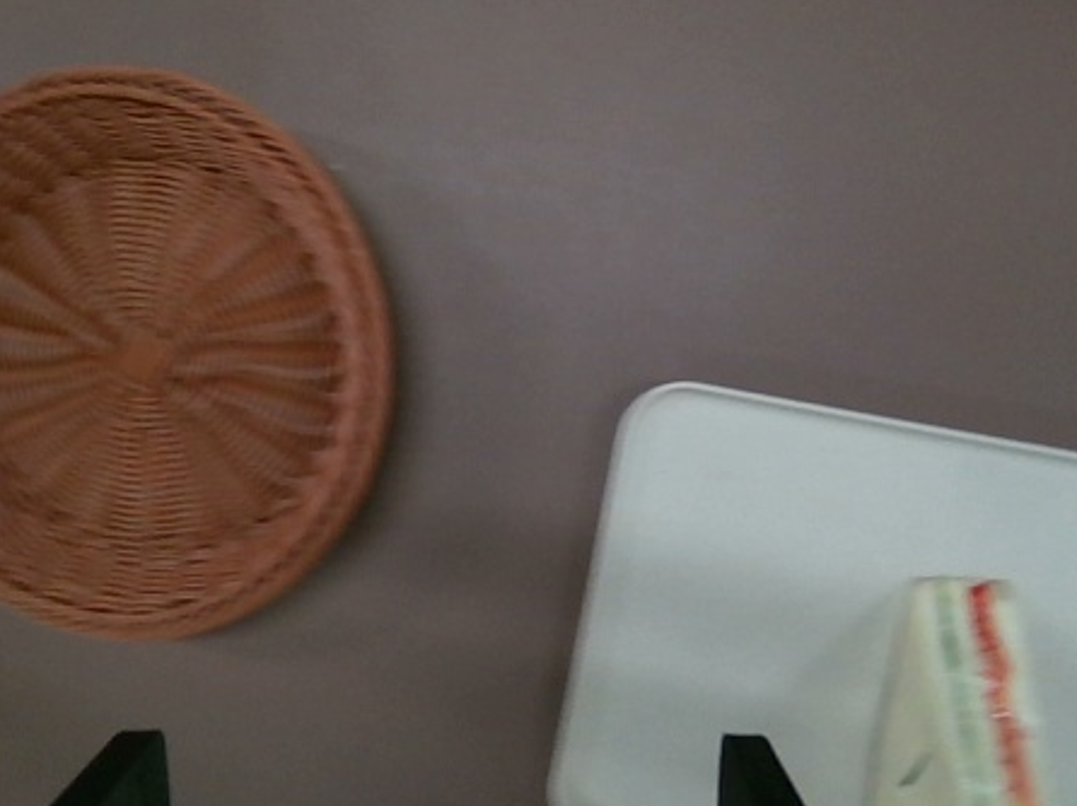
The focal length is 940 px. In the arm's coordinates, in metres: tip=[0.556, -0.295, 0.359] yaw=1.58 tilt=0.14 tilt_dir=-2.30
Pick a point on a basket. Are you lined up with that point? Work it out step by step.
Basket: at (124, 353)
Spot straight below the gripper: (562, 492)
Offset right in the picture: about -0.241 m
Offset up in the picture: about 0.079 m
Picture right, in the arm's axes = (cos(yaw), sin(yaw)) = (cos(1.58), sin(1.58)) = (-0.009, 1.000)
Picture up, in the arm's axes = (-sin(yaw), cos(yaw)) = (-1.000, -0.009)
Move = offset right * picture right + offset up * picture up = -0.241 * (-0.009, 1.000) + 0.079 * (-1.000, -0.009) = (-0.077, -0.242) m
Goal = tip + move = (0.556, -0.295) + (-0.077, -0.242) = (0.479, -0.537) m
Length of the move = sqrt((-0.077)^2 + (-0.242)^2) = 0.254 m
Lined up (within 0.02 m)? 0.254 >= 0.02, so no
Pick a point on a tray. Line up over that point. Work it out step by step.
Tray: at (757, 580)
Spot straight below the gripper: (562, 492)
Offset right in the picture: about 0.106 m
Offset up in the picture: about -0.048 m
Picture right, in the arm's axes = (cos(yaw), sin(yaw)) = (cos(1.58), sin(1.58)) = (-0.009, 1.000)
Picture up, in the arm's axes = (-sin(yaw), cos(yaw)) = (-1.000, -0.009)
Move = offset right * picture right + offset up * picture up = 0.106 * (-0.009, 1.000) + (-0.048) * (-1.000, -0.009) = (0.047, 0.106) m
Goal = tip + move = (0.556, -0.295) + (0.047, 0.106) = (0.603, -0.189) m
Length of the move = sqrt(0.047^2 + 0.106^2) = 0.116 m
Lined up already (within 0.02 m)? 0.116 >= 0.02, so no
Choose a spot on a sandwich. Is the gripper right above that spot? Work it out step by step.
Sandwich: at (967, 722)
Spot straight below the gripper: (562, 492)
Offset right in the picture: about 0.207 m
Offset up in the picture: about -0.113 m
Picture right, in the arm's axes = (cos(yaw), sin(yaw)) = (cos(1.58), sin(1.58)) = (-0.009, 1.000)
Picture up, in the arm's axes = (-sin(yaw), cos(yaw)) = (-1.000, -0.009)
Move = offset right * picture right + offset up * picture up = 0.207 * (-0.009, 1.000) + (-0.113) * (-1.000, -0.009) = (0.111, 0.208) m
Goal = tip + move = (0.556, -0.295) + (0.111, 0.208) = (0.667, -0.087) m
Length of the move = sqrt(0.111^2 + 0.208^2) = 0.236 m
Lined up (within 0.02 m)? 0.236 >= 0.02, so no
